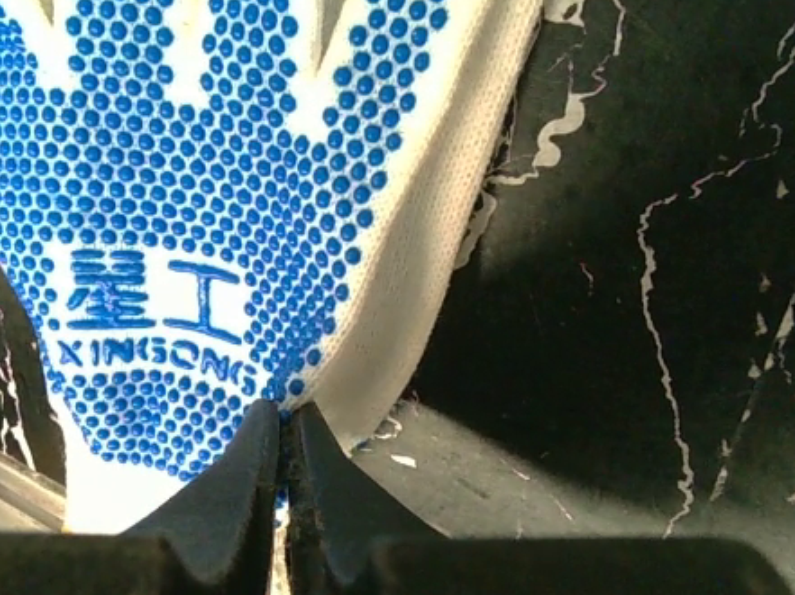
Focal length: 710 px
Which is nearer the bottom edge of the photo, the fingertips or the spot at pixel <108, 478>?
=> the spot at pixel <108, 478>
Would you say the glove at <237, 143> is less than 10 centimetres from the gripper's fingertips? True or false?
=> true
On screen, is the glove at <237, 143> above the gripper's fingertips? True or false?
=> true
